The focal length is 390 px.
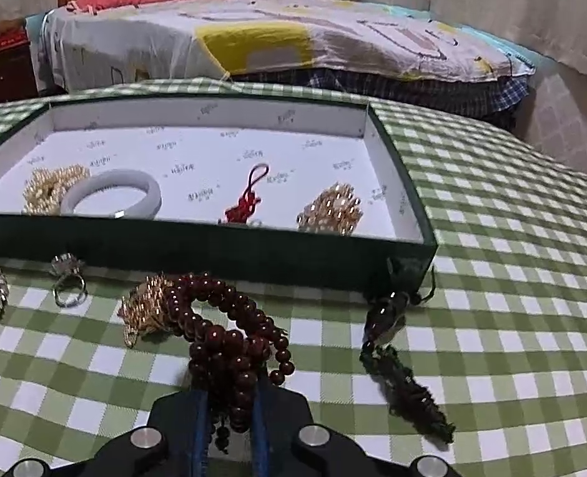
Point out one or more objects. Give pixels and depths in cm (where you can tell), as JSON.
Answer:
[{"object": "tray", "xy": [177, 251], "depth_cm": 18.2}, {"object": "bangle", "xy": [114, 195]}]

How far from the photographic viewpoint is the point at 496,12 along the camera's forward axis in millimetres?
1220

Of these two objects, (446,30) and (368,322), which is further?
(446,30)

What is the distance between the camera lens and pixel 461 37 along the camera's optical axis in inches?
47.95

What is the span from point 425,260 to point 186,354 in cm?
12.1

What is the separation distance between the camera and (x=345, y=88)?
742mm

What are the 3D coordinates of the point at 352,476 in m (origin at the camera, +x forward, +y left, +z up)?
(0.061, -0.013, -0.043)

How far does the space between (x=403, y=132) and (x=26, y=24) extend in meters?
2.42

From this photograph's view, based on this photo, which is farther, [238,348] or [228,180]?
[228,180]

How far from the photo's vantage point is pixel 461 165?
1.136 feet

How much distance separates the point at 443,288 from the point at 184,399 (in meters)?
0.17

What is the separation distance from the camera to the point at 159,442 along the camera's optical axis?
6.6cm

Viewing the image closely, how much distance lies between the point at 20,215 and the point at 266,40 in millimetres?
541

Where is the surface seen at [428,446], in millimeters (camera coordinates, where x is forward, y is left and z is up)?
(132, -58, -81)

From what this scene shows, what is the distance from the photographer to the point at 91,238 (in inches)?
6.97

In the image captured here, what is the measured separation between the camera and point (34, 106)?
1.349 feet

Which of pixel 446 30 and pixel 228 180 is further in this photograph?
pixel 446 30

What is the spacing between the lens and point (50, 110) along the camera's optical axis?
331 mm
